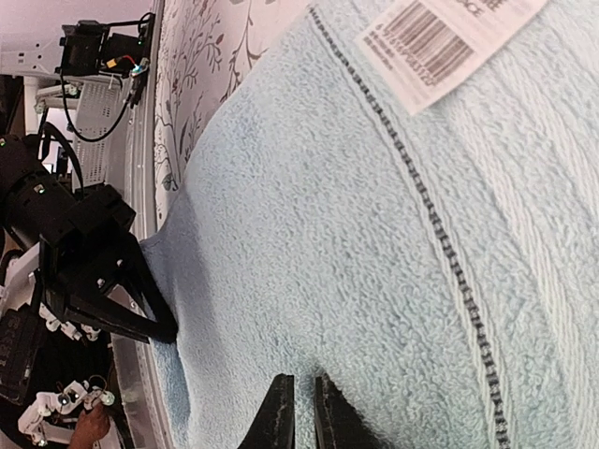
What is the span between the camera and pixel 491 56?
6.0 centimetres

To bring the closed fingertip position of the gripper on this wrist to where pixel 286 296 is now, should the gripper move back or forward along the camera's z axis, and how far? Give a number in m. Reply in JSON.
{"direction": "forward", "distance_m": 0.020}

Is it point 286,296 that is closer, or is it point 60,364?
point 286,296

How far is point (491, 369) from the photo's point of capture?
0.188 feet

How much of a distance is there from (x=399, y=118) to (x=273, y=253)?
0.067 metres

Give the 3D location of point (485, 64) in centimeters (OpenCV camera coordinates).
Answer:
(4.4, -3.8, 6.2)

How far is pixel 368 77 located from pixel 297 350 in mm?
94

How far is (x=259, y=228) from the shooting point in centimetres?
12.6

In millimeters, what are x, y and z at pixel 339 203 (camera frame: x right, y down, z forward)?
(12, -6, 97)

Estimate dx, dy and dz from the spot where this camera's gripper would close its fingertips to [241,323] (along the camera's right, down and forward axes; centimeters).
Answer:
(-2.9, -0.6, 4.5)

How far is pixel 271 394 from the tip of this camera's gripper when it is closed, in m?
0.019

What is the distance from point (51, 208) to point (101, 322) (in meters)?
0.083

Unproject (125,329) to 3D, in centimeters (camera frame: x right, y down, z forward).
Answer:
(-11.5, 7.1, 18.0)

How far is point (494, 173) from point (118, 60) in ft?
1.740

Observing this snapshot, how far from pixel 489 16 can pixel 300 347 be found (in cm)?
11.7

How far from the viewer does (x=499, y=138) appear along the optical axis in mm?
60

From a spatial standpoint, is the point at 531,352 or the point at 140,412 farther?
the point at 140,412

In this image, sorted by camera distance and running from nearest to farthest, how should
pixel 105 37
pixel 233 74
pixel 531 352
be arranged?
pixel 531 352 < pixel 233 74 < pixel 105 37

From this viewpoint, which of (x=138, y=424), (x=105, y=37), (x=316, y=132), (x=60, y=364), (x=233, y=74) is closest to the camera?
(x=316, y=132)

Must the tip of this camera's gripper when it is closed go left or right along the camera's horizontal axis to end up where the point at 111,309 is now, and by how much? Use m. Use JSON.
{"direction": "left", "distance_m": 0.118}

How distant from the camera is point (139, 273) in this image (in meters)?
0.196

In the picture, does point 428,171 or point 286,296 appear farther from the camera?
point 286,296

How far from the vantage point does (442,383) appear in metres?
0.066

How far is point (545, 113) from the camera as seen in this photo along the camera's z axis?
0.052 meters

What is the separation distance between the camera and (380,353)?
0.082m

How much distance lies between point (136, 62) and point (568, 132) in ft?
1.757

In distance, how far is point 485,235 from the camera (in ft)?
0.204
